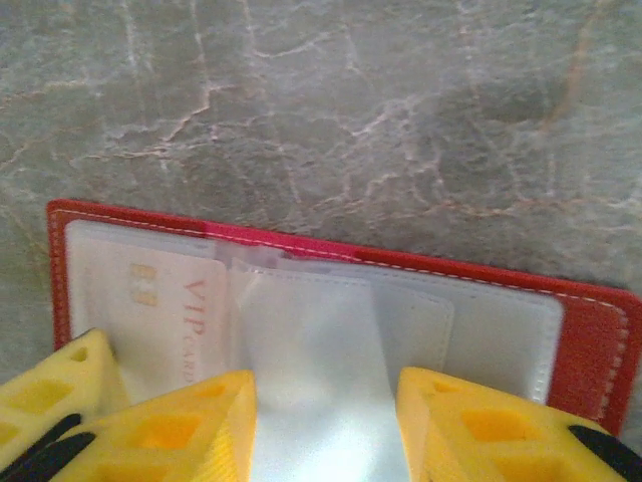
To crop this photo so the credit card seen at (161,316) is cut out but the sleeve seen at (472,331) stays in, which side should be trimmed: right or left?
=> Left
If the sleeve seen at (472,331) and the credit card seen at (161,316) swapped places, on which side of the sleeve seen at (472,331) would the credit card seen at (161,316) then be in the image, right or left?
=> Right
